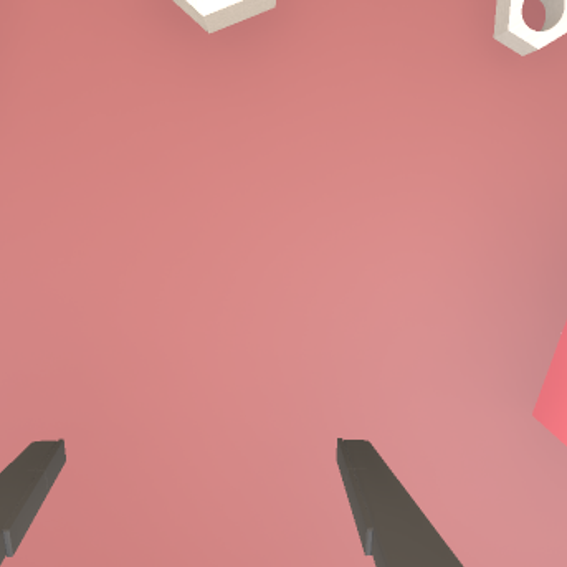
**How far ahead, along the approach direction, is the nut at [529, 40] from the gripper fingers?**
0.3 inches.

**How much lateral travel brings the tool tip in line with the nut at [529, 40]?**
Right by 2.6 inches.

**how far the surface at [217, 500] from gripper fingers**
1.0 inches.

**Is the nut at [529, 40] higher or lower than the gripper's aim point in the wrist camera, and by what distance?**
Up by 3.5 inches.

